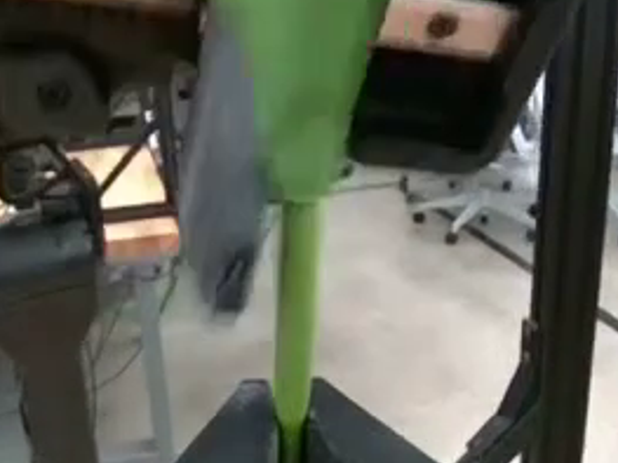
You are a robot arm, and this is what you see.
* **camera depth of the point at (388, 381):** 2.72 m
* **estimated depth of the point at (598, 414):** 2.51 m
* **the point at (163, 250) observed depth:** 1.74 m
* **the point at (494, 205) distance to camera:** 4.20 m
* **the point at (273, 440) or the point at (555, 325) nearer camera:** The point at (273, 440)
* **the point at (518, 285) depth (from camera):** 3.48 m
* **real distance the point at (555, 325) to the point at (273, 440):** 0.48 m
